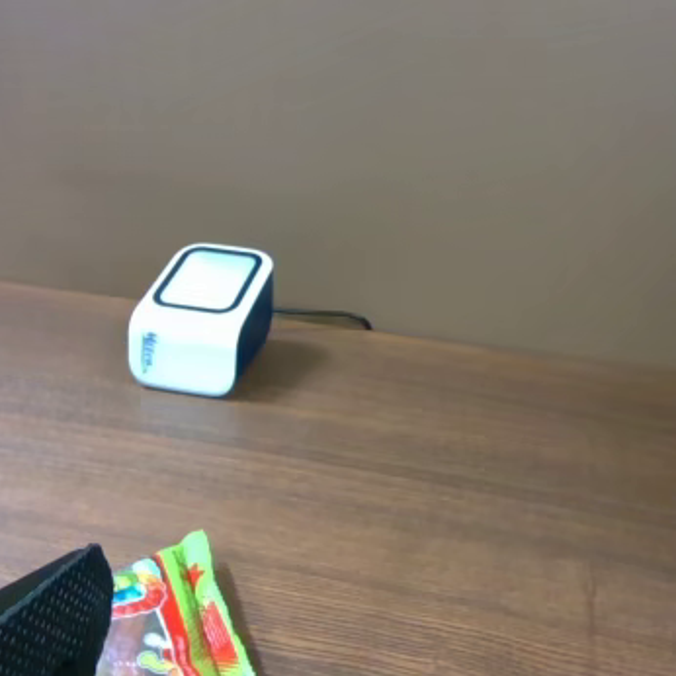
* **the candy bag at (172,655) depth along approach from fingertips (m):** 0.110
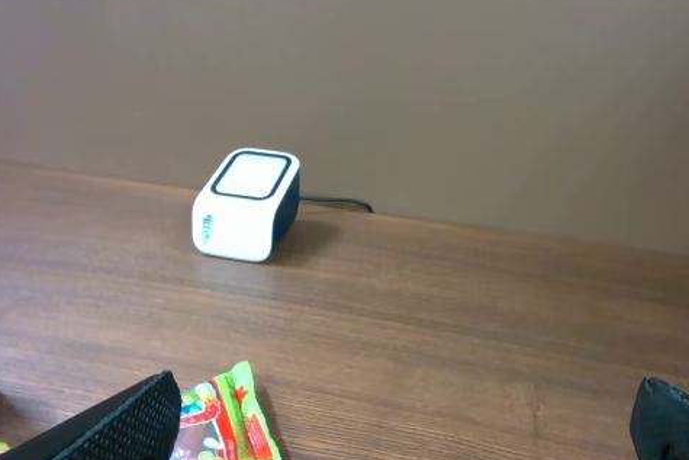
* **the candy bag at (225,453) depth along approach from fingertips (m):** 0.110
